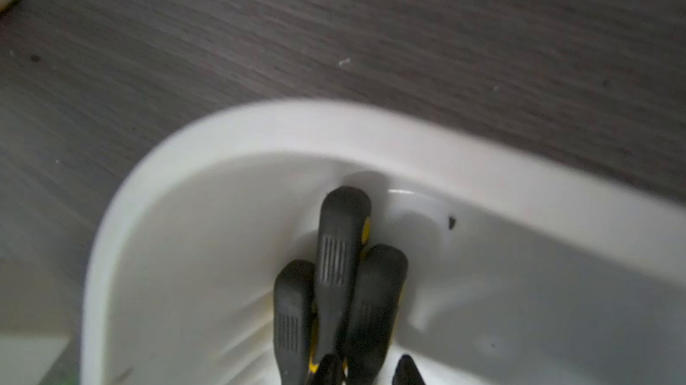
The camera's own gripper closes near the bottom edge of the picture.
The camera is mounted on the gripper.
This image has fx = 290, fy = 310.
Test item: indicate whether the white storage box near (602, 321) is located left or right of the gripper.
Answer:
The white storage box near (602, 321)? right.
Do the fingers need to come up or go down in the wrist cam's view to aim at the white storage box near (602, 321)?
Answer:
It's up.
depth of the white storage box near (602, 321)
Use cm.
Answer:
It's roughly 8.3 cm from the lens.
